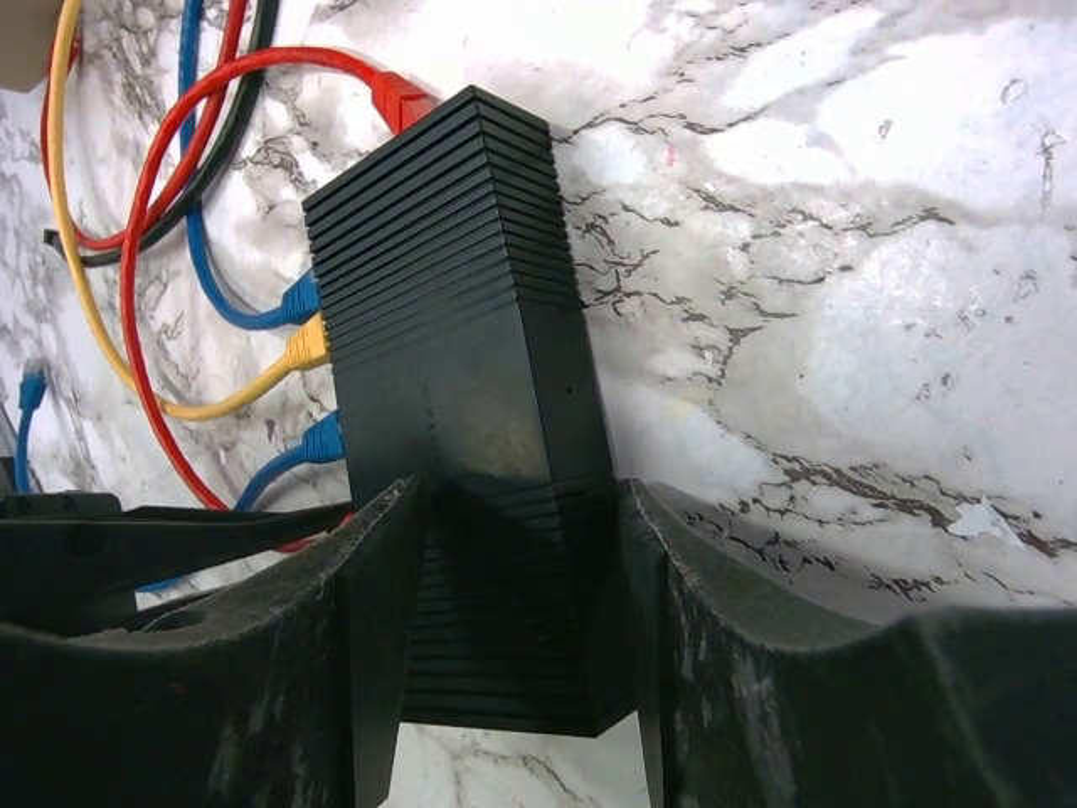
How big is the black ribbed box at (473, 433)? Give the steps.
True span: about 13.7 cm
Endpoints: (417, 125), (527, 729)
Span in the image = sqrt((527 - 417)^2 + (729 - 125)^2) = 614 px
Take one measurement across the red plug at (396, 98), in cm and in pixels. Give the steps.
True span: about 1.3 cm
Endpoints: (379, 112), (415, 84)
Span in the image = sqrt((415 - 379)^2 + (112 - 84)^2) = 46 px
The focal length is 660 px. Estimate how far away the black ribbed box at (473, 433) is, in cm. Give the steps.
Depth = focal length * true span / span in the image = 660 * 13.7 / 614 = 14.7 cm
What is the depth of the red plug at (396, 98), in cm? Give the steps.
Depth = focal length * true span / span in the image = 660 * 1.3 / 46 = 18.7 cm
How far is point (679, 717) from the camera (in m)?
0.077
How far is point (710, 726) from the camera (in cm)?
6.3
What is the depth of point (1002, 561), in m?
0.107
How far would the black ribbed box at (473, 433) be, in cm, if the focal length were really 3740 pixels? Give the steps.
Depth = focal length * true span / span in the image = 3740 * 13.7 / 614 = 83.4 cm
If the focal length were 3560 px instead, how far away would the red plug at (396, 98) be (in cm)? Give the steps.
Depth = focal length * true span / span in the image = 3560 * 1.3 / 46 = 100.6 cm
